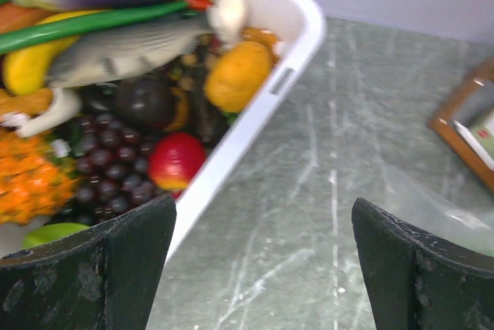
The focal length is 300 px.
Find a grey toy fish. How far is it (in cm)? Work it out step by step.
Location: (118, 53)
Edges: (49, 69), (212, 31)
Span in pixels = √((212 - 49)² + (69 - 31)²) = 167 px
Real span ≈ 17.7 cm
Depth = focal length × real span / span in pixels = 300 × 17.7 / 167 = 31.8 cm
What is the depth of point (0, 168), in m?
0.282
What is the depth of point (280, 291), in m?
0.408
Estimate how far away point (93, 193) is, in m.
0.323
